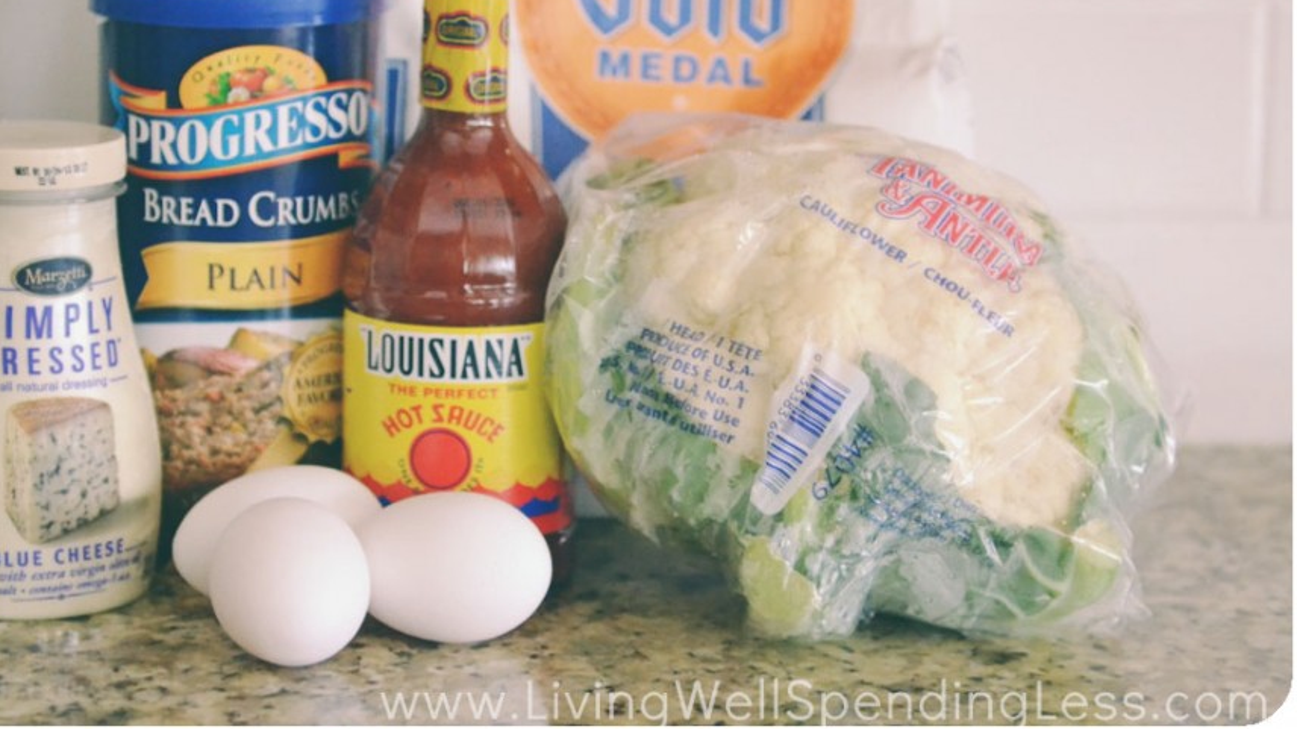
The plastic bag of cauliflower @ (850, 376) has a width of one hundred eighty-three millimetres.
